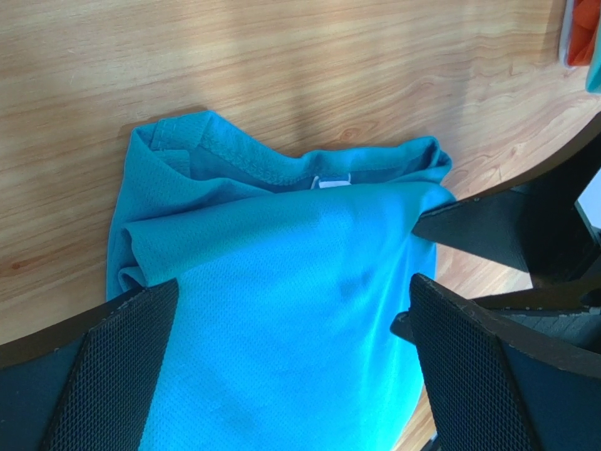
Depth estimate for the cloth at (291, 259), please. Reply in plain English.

The camera is separated from the cloth at (291, 259) by 6.4 inches.

